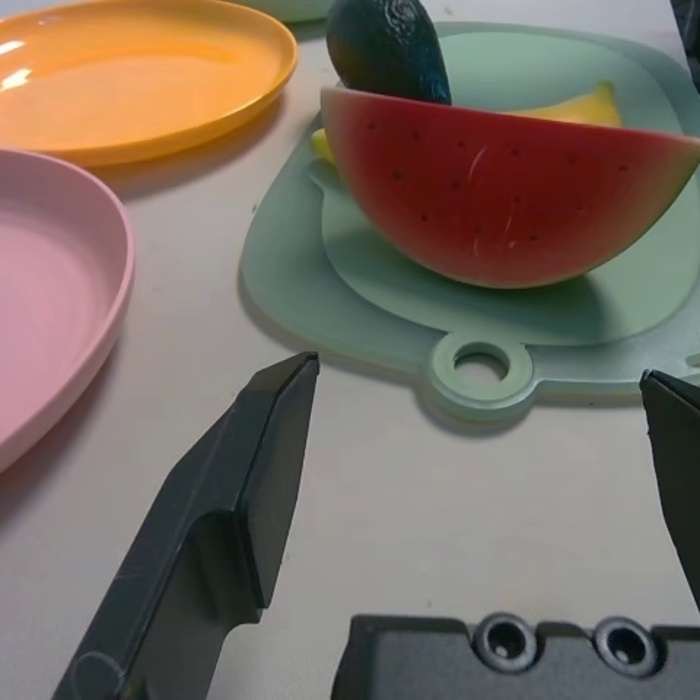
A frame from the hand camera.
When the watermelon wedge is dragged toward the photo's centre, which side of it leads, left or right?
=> left
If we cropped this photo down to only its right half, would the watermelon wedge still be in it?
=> yes
